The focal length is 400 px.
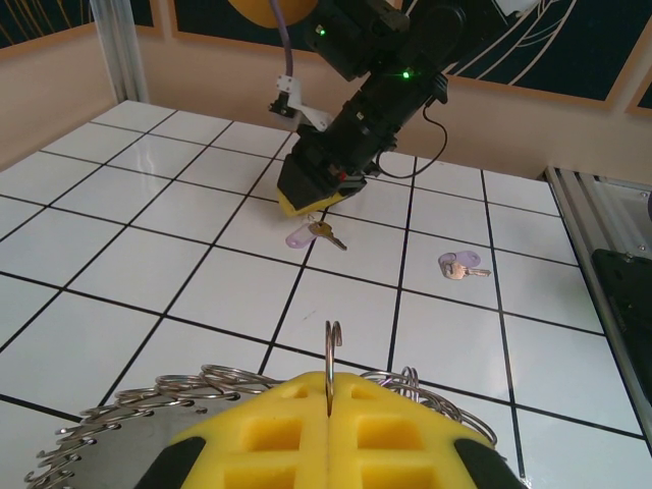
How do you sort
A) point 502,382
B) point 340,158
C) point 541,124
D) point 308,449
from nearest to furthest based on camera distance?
point 308,449 → point 502,382 → point 340,158 → point 541,124

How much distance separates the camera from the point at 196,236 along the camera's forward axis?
43.5cm

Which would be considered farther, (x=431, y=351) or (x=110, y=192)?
(x=110, y=192)

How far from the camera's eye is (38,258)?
39.0cm

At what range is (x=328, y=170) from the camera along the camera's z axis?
0.392 meters

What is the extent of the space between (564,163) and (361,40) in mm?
452

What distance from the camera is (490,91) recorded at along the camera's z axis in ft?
1.955

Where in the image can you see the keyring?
[331,351]

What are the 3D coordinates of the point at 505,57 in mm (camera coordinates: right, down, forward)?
(257, -267, 565)

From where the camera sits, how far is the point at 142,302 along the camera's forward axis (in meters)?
0.361

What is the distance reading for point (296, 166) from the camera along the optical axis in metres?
0.407

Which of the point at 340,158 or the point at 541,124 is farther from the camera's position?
the point at 541,124

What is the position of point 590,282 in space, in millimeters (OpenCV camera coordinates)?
(289, 39, 434)

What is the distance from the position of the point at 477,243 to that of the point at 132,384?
14.98 inches

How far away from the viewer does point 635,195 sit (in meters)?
0.592

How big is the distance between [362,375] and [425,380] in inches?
2.14

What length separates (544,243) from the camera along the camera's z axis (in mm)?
483

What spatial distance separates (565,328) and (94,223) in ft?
1.627
